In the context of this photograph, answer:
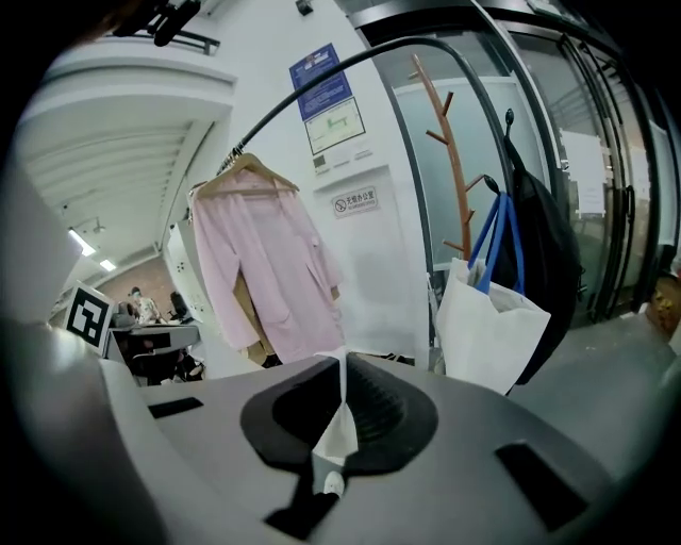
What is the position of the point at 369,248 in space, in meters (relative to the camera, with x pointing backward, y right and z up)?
(-0.964, 0.177, 0.144)

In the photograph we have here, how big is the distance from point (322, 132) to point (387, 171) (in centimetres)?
42.9

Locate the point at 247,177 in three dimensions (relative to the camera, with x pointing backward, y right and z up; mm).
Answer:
(-539, -375, 382)

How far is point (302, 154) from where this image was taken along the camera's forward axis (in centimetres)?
83.2

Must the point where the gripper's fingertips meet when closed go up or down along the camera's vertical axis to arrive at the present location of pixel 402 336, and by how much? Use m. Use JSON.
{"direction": "down", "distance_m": 0.449}

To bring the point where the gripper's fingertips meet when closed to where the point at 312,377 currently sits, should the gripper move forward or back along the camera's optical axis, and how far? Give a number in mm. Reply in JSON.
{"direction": "back", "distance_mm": 32}

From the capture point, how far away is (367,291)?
1110 millimetres

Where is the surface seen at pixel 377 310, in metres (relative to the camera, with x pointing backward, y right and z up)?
(-1.146, 0.268, -0.281)

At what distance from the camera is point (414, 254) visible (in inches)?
33.39

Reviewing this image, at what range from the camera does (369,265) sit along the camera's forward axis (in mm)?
1017

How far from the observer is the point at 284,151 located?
87.1cm

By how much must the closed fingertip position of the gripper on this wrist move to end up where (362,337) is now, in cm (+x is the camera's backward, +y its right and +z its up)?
(-123.7, 19.6, -52.5)

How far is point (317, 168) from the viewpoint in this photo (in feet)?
2.741

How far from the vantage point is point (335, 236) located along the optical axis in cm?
103.0

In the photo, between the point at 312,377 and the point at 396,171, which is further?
the point at 396,171

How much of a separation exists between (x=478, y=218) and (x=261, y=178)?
1.358m

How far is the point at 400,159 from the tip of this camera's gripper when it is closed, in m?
0.870

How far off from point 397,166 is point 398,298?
0.784 m

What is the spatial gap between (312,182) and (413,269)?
796 millimetres

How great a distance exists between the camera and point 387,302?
1077mm

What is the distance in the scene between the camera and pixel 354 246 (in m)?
1.002

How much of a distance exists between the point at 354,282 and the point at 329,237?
35.7 centimetres

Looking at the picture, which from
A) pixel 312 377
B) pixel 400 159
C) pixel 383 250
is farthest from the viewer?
pixel 383 250

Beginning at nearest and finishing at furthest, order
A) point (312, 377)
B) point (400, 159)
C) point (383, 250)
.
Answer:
point (312, 377)
point (400, 159)
point (383, 250)

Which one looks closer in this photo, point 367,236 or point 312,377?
point 312,377

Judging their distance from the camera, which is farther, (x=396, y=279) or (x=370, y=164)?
(x=396, y=279)

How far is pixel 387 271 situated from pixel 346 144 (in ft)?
2.521
